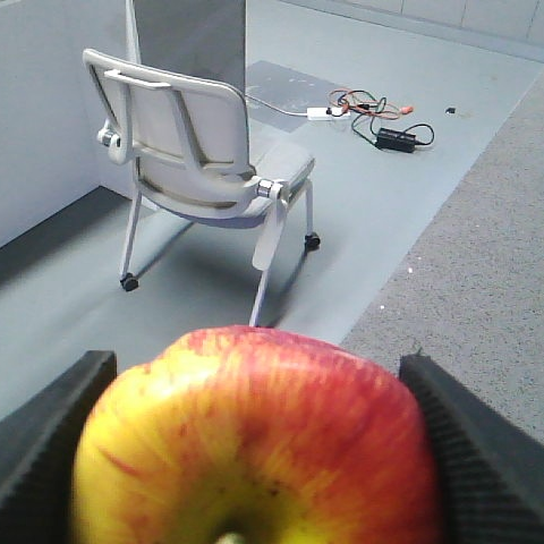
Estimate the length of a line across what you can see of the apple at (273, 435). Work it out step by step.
Real size: about 5.8 cm
Edge pixels: (82, 435), (425, 435)
Size in the image = 425 - 82 = 343 px
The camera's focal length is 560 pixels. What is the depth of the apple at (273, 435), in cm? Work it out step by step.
Depth = focal length * real size / size in the image = 560 * 5.8 / 343 = 9.5 cm
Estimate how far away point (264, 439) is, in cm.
8.9
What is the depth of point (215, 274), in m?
1.958
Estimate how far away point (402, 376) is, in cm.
11.6
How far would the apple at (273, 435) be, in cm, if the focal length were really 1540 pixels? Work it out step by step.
Depth = focal length * real size / size in the image = 1540 * 5.8 / 343 = 26.0 cm
